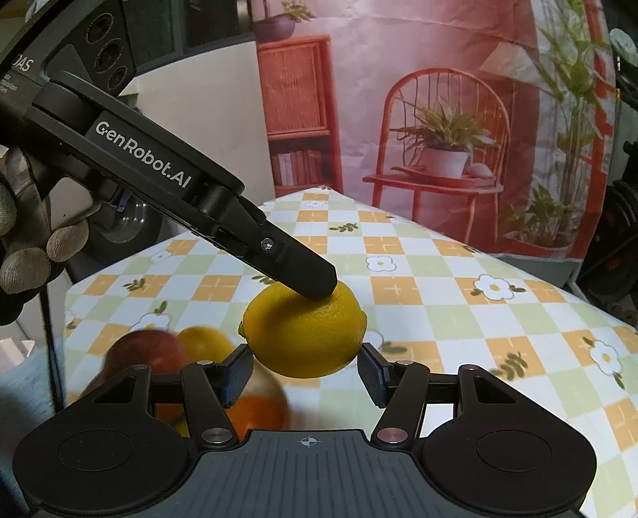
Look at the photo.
* **the spot at (138, 317) z-depth:** 32.8 centimetres
* **the spot at (404, 270) depth:** 36.7 centimetres
* **camera range to the spot at (433, 412):** 19.5 centimetres
* **the spot at (330, 403) camera depth:** 22.2 centimetres
